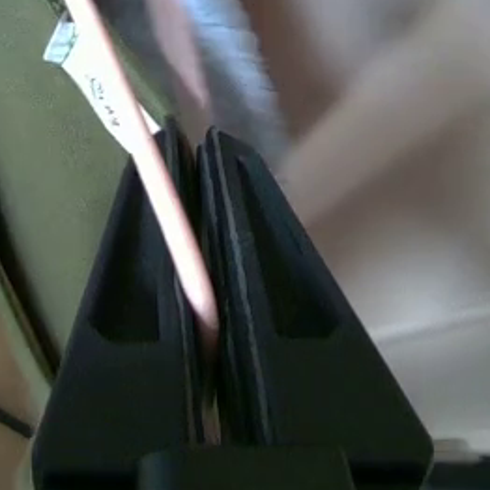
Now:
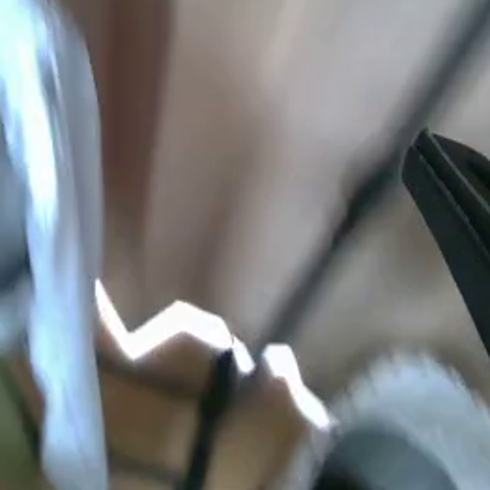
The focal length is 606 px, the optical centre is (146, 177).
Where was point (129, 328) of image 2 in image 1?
hidden
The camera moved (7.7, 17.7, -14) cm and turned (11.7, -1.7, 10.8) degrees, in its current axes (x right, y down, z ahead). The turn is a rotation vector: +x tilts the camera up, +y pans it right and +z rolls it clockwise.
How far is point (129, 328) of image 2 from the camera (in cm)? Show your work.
Match in image 1: hidden, so can't triangulate
Depth ≈ 124.1 cm
